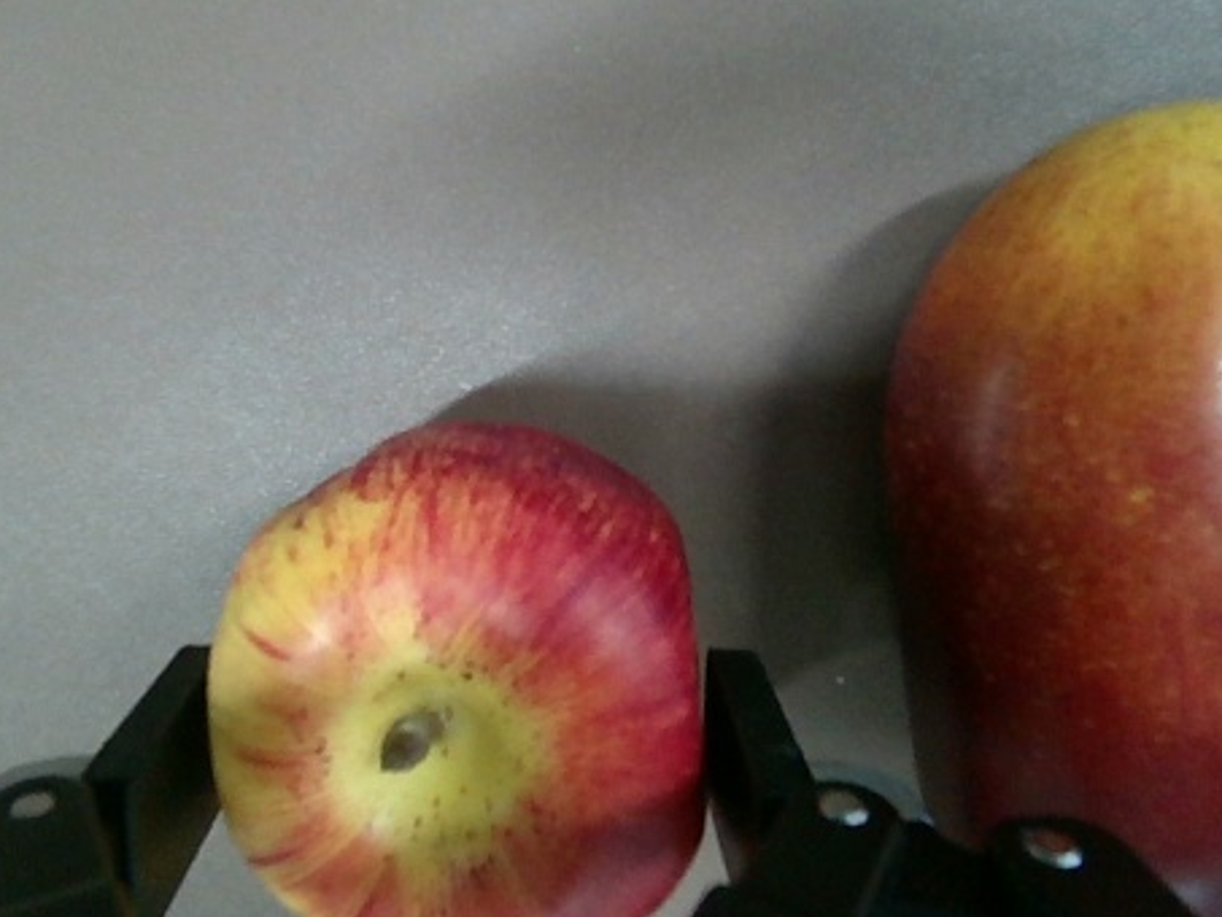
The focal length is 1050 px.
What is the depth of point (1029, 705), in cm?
12.8
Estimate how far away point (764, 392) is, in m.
0.178
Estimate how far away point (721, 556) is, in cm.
18.1
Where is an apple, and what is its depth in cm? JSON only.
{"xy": [454, 681], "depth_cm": 12.0}
